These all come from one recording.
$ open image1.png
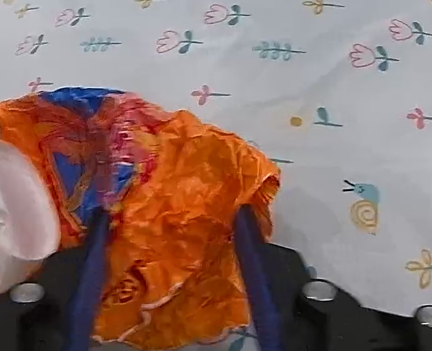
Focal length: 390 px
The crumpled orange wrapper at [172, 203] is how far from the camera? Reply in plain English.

10.6 centimetres from the camera.

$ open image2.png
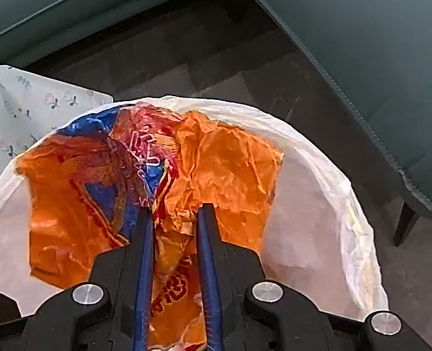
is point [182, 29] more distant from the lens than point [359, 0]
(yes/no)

yes

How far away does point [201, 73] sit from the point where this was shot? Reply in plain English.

That's 94.7 centimetres.

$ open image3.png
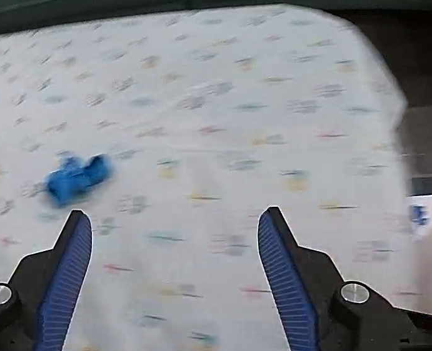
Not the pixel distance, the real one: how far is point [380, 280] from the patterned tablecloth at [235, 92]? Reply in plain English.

They're about 20.0 centimetres apart.

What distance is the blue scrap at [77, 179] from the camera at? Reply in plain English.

Around 28.4 centimetres.

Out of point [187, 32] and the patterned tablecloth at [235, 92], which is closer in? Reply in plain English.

The patterned tablecloth at [235, 92] is closer to the camera.

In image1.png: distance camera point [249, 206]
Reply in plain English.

11.4 centimetres, roughly.

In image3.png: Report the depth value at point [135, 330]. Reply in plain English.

Estimated at 23.3 centimetres.

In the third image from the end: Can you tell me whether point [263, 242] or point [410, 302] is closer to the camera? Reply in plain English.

It's point [263, 242].

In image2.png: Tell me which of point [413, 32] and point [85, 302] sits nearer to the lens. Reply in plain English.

Looks like point [85, 302].

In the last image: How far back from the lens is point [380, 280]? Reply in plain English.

Somewhere near 23.0 centimetres.

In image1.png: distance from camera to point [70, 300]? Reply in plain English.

The depth is 7.7 centimetres.

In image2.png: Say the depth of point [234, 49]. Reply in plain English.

Roughly 97.1 centimetres.

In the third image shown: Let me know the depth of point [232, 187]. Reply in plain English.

Its depth is about 28.5 centimetres.

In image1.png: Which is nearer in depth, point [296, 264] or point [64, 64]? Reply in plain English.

Point [296, 264], I think.

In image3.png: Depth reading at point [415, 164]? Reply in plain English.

The camera is 77.2 centimetres from point [415, 164].

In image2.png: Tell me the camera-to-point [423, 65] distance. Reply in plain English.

About 34.0 centimetres.

